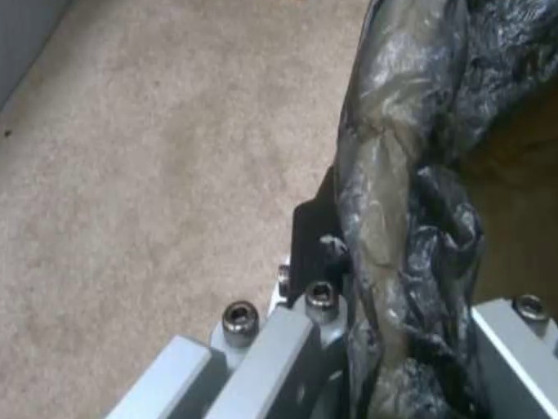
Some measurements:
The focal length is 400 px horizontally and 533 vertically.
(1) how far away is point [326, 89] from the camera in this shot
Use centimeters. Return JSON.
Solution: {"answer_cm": 68.0}
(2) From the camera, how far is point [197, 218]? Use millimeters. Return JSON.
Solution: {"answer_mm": 538}
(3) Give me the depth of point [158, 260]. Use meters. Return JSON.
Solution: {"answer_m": 0.504}
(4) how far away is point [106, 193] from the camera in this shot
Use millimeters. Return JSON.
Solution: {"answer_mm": 560}
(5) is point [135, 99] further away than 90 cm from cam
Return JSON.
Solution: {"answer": false}
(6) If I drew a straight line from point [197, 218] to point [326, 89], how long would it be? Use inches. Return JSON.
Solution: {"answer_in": 11.4}
